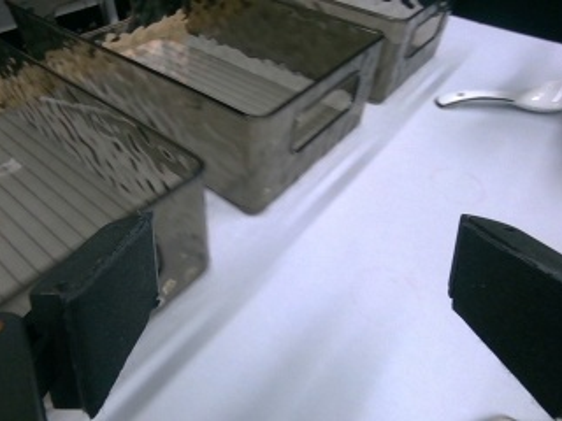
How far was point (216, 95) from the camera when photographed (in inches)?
13.89

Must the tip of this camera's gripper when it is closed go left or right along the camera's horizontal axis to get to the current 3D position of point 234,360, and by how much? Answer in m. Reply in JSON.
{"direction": "left", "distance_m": 0.030}

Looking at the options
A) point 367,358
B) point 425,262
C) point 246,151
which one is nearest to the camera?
point 367,358

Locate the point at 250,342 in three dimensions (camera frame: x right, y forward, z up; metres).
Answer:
(-0.016, 0.196, -0.069)

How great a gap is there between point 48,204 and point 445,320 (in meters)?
0.255

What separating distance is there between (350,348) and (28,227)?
0.205 m

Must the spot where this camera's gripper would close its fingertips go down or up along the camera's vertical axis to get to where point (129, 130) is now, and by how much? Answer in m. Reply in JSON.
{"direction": "up", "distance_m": 0.050}

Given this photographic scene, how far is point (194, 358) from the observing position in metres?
0.189

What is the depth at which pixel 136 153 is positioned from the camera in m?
0.208

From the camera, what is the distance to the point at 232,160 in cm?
23.0

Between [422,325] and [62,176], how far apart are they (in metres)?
0.253

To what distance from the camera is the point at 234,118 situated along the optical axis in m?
0.206

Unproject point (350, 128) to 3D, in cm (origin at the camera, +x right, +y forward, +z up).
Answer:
(5.8, 31.9, 6.8)

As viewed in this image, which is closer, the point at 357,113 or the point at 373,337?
the point at 373,337

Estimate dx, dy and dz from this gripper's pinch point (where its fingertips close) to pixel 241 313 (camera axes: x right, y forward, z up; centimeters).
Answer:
(-2.8, 9.4, -4.9)

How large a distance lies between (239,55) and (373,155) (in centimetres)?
18.6

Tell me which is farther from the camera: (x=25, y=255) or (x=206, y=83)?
(x=206, y=83)

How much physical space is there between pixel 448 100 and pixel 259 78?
18.3 centimetres

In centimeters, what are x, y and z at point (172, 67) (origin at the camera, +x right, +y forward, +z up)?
(-11.0, 38.3, 14.5)

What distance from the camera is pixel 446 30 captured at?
1.604 ft

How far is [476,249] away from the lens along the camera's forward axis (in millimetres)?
87

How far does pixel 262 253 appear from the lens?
0.773 ft

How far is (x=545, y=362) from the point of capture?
0.070 meters

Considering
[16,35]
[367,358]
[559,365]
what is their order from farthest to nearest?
[16,35]
[367,358]
[559,365]

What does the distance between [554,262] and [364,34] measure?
27.6 centimetres

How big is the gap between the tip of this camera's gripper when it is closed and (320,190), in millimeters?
166

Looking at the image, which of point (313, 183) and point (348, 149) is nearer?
point (313, 183)
